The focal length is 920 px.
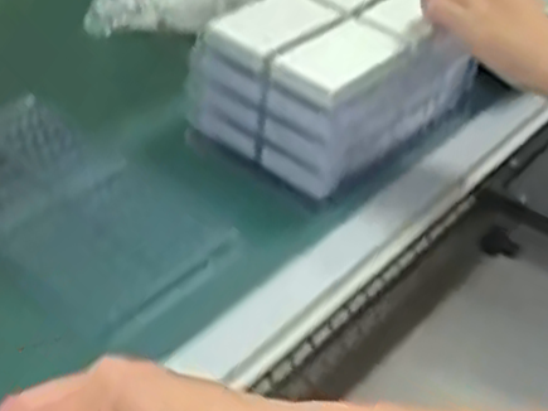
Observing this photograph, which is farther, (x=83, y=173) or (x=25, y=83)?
(x=25, y=83)

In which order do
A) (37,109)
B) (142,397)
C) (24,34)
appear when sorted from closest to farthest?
(142,397) → (37,109) → (24,34)

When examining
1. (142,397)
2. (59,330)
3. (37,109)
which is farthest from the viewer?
(37,109)

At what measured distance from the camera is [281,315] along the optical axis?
59.4 centimetres

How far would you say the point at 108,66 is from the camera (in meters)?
0.789

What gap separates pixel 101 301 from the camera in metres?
0.550

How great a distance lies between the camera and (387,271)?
0.604 metres

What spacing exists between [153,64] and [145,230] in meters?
0.239

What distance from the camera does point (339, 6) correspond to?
674 mm

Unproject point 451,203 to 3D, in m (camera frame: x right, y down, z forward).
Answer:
(0.128, -0.001, 0.669)

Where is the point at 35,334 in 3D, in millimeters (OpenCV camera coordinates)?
(-138, 75, 532)

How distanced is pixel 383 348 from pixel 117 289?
7.51 inches

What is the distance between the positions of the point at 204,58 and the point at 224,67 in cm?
1.9

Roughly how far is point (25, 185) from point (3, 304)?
9.3cm

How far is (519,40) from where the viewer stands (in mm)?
593

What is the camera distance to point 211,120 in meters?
0.668

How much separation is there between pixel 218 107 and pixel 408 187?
15.0 centimetres

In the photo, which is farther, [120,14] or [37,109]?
[120,14]

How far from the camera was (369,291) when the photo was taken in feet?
1.942

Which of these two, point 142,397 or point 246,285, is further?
point 246,285

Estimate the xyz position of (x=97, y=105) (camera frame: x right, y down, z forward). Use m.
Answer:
(-0.153, -0.087, 0.795)

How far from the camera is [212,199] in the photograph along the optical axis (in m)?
0.620

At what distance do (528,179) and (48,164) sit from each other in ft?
1.138
